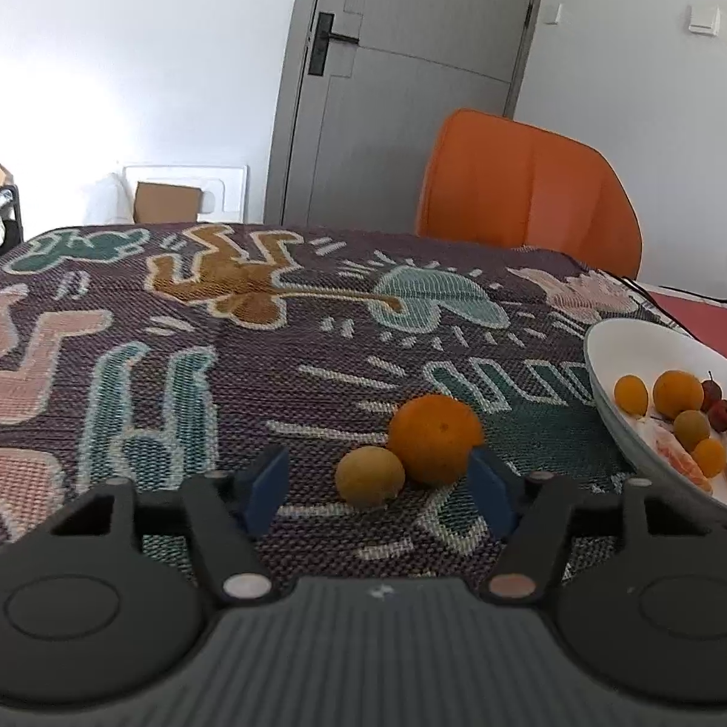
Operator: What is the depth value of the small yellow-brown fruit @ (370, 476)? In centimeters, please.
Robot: I'd estimate 17.3 centimeters.
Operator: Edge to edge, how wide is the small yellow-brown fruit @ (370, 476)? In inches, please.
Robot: Maybe 1.1 inches.
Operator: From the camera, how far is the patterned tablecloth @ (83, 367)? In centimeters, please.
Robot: It's roughly 20.9 centimeters from the lens.
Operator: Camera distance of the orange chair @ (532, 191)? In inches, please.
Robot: The camera is 30.0 inches from the orange chair @ (532, 191).
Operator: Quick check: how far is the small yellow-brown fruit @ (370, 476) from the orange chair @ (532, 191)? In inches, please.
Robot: Looks like 28.9 inches.
